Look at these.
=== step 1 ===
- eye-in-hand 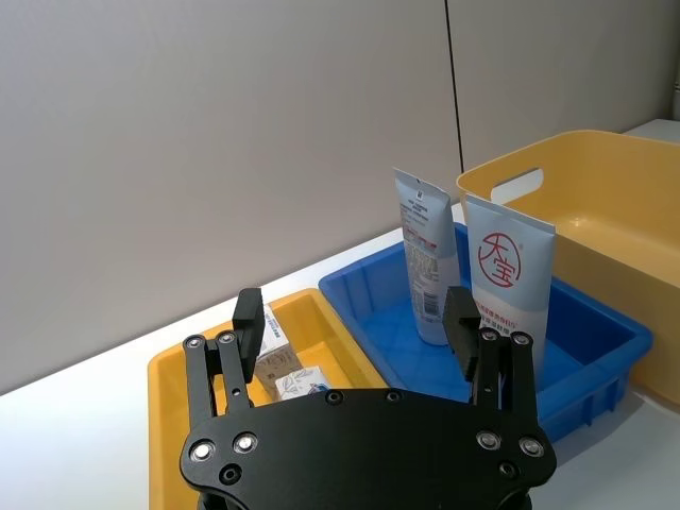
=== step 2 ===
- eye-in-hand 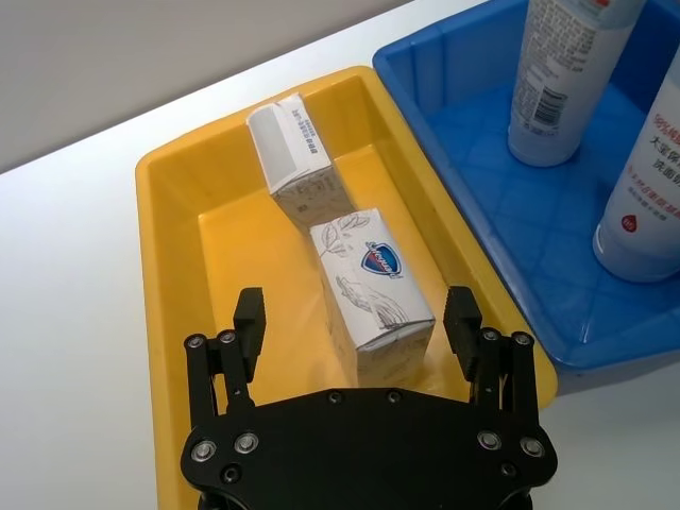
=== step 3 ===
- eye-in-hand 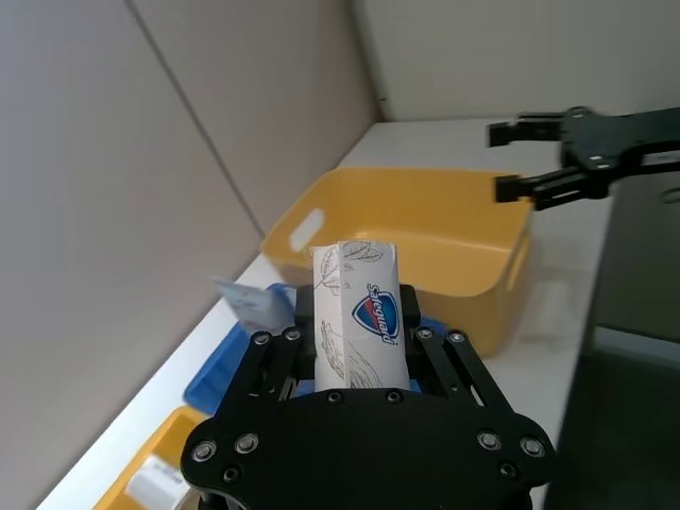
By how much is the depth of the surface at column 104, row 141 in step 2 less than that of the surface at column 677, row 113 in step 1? 32.4 cm.
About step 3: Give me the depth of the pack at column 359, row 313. Roughly 14.6 cm.
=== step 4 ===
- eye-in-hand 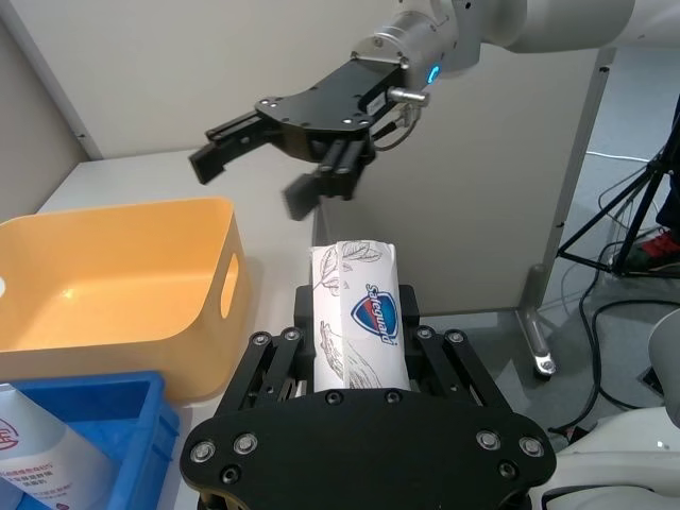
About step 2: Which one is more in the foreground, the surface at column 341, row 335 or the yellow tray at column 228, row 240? The surface at column 341, row 335.
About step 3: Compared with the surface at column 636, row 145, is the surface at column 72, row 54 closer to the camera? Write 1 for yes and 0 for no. 0
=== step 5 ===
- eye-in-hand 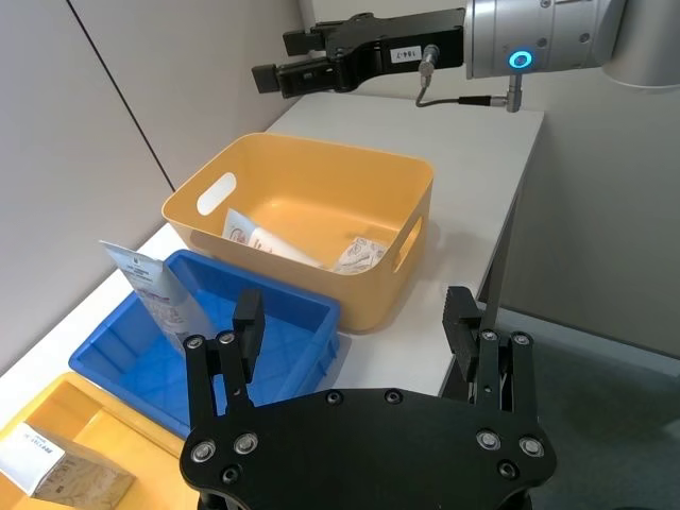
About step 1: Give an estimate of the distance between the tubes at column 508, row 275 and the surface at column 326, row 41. Roughly 34.4 cm.
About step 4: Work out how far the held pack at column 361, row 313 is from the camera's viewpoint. Roughly 14.6 cm.
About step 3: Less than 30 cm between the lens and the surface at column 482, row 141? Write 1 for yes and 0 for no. 0
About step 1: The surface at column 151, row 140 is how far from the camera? Roughly 45.0 cm.
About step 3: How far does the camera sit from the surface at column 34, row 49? Roughly 39.8 cm.
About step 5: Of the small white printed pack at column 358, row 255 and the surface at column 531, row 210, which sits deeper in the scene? The surface at column 531, row 210.
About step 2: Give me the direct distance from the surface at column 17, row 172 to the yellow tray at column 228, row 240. Roughly 25.5 cm.
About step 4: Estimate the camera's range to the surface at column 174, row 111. Roughly 76.8 cm.
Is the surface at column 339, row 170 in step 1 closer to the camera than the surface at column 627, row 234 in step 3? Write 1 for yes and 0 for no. 1
